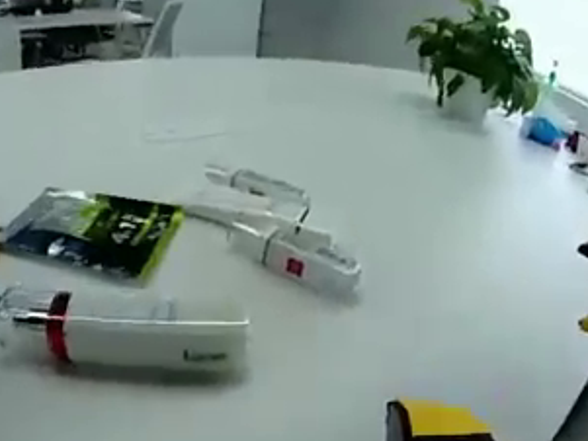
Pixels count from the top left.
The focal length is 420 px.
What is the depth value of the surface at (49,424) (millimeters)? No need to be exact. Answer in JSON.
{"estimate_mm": 192}
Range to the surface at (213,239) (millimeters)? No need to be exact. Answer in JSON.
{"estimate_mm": 391}
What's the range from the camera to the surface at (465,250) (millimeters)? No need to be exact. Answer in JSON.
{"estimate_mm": 472}
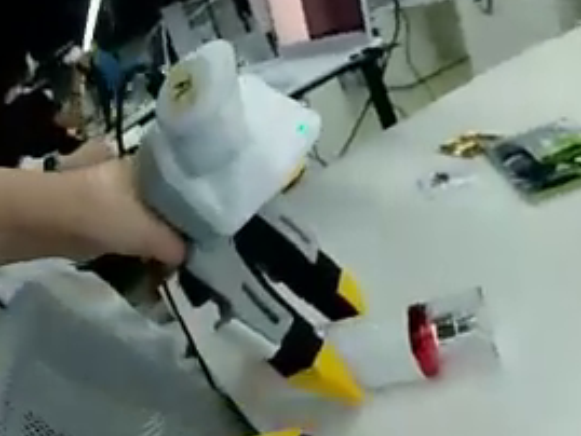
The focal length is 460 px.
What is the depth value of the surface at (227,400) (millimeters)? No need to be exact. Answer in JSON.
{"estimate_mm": 345}
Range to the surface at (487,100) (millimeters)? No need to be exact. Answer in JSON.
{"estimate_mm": 649}
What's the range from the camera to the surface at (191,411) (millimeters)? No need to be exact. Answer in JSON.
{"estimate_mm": 308}
